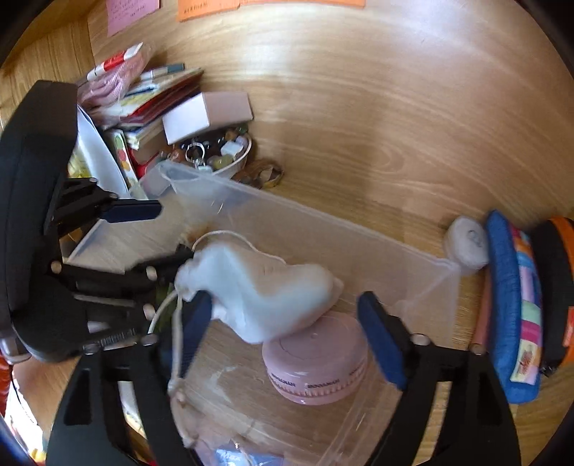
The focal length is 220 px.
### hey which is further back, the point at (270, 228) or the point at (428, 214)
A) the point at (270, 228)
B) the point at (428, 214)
B

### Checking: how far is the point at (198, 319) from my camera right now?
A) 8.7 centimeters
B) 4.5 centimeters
A

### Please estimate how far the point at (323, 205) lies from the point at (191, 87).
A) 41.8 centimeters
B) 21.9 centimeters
B

